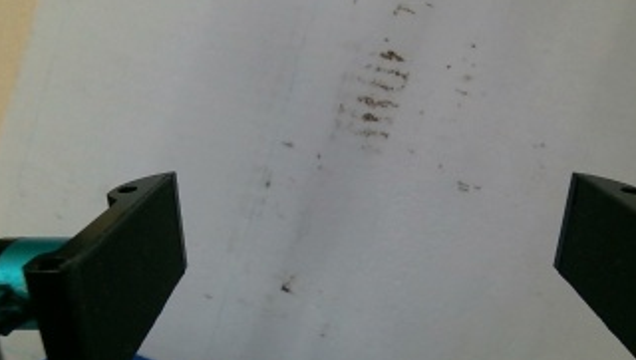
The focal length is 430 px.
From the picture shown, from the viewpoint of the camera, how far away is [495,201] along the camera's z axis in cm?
29.4

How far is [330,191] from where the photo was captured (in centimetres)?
30.6

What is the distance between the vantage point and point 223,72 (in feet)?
1.027

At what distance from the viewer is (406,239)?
0.987ft

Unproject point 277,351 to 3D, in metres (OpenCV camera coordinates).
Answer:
(-0.029, 0.124, 0.313)

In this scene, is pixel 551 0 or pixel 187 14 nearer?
pixel 551 0

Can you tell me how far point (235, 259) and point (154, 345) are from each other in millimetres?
90

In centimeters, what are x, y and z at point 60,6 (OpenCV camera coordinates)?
(-19.1, -12.9, 32.6)

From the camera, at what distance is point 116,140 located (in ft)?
1.060

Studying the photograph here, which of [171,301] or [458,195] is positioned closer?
[458,195]

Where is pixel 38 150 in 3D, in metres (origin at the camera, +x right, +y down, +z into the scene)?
(-0.210, -0.022, 0.330)

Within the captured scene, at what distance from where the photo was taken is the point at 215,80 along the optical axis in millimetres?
314

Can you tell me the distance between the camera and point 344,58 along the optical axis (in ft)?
0.995

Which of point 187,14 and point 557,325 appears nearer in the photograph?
point 557,325

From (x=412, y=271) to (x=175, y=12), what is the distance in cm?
25.2

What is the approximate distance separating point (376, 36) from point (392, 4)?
2.4 cm

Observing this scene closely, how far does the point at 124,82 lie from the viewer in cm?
32.2

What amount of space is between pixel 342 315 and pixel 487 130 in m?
0.165

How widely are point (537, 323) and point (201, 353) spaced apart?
241 mm

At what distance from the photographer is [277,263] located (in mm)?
311

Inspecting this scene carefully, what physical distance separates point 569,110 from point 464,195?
9.1cm
